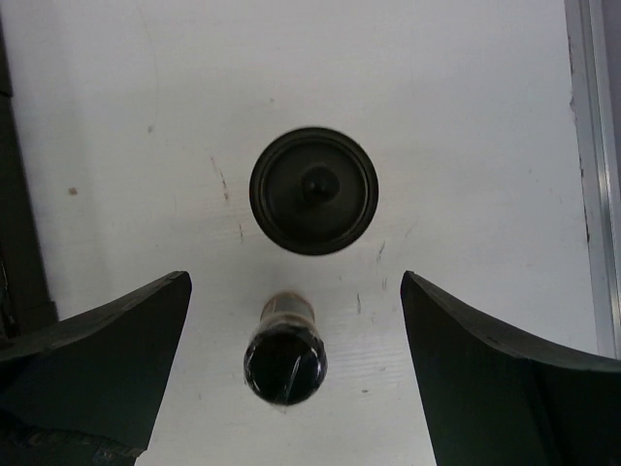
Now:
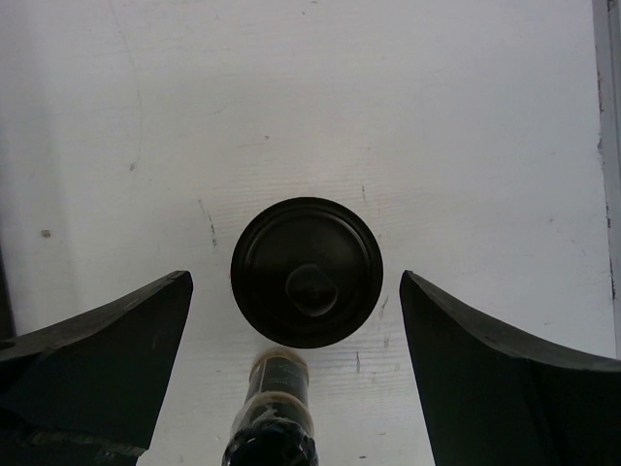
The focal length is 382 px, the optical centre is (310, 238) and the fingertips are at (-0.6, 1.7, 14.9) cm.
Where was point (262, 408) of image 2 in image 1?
[276, 320]
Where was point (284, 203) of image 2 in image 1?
[292, 132]
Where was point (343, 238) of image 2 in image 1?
[345, 163]
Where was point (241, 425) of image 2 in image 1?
[259, 331]
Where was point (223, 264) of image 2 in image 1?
[234, 216]
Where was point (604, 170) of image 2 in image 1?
[577, 125]
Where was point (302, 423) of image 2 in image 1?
[311, 328]
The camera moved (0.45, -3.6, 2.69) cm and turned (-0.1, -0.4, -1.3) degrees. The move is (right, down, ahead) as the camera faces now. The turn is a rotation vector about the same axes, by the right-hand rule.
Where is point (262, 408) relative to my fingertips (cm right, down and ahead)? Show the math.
In image 1: (276, 320)
Lens distortion: small
Corrected for the turn = (276, 320) rotated by (0.1, 0.4, 1.3) degrees = (277, 318)
Parallax in y = 318 - 408 = -90 px
Pixels from centre = 318 - 238 = 80 px
Depth = (focal length * move down - pixels from centre * move ahead) / parallax = (382 * (-3.6) - 80 * 2.69) / (-90) = (-1375.2 - 215.2) / (-90) = -1590.4 / (-90) = 17.7 cm
Right of the camera = (x - centre x) * depth / focal length = (262 - 310) * 17.7 / 382 = -2.2 cm
Down from the camera = (y - centre y) * depth / focal length = (408 - 238) * 17.7 / 382 = 7.9 cm
Offset = (right, down, depth) - fingertips = (-2.2, 7.9, 17.7) - (-0.6, 1.7, 14.9) = (-1.6, 6.2, 2.8) cm
Between the fingers? no
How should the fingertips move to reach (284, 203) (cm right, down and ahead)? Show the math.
In image 1: (292, 132)
Lens distortion: small
Corrected for the turn = (292, 132) rotated by (0.1, 0.4, 1.3) degrees = (297, 131)
Parallax in y = 131 - 203 = -72 px
Pixels from centre = 131 - 238 = -107 px
Depth = (focal length * move down - pixels from centre * move ahead) / parallax = (382 * (-3.6) - (-107) * 2.69) / (-72) = (-1375.2 - (-287.83)) / (-72) = -1087.37 / (-72) = 15.1 cm
Right of the camera = (x - centre x) * depth / focal length = (284 - 310) * 15.1 / 382 = -1.0 cm
Down from the camera = (y - centre y) * depth / focal length = (203 - 238) * 15.1 / 382 = -1.4 cm
Offset = (right, down, depth) - fingertips = (-1.0, -1.4, 15.1) - (-0.6, 1.7, 14.9) = (-0.4, -3.1, 0.2) cm
Between the fingers? no
